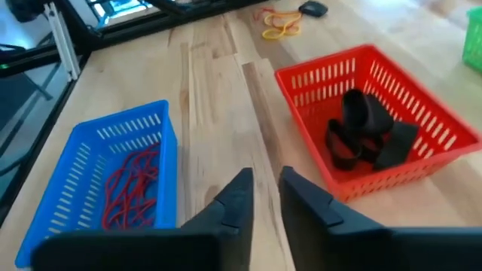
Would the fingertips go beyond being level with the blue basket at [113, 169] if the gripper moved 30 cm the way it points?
yes
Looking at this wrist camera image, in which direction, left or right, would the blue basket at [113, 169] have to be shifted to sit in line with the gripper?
right
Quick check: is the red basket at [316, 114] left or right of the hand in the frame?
right
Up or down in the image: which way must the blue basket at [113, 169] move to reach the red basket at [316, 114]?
up
